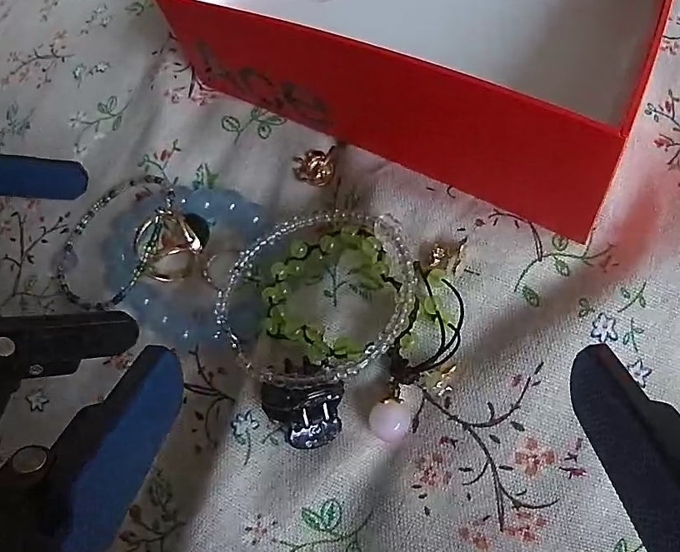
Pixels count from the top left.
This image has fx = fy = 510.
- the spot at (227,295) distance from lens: 17.0 cm
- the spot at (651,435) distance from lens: 7.3 cm
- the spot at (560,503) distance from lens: 12.5 cm
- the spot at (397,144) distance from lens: 16.8 cm
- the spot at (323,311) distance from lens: 15.9 cm
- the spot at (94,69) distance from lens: 23.6 cm
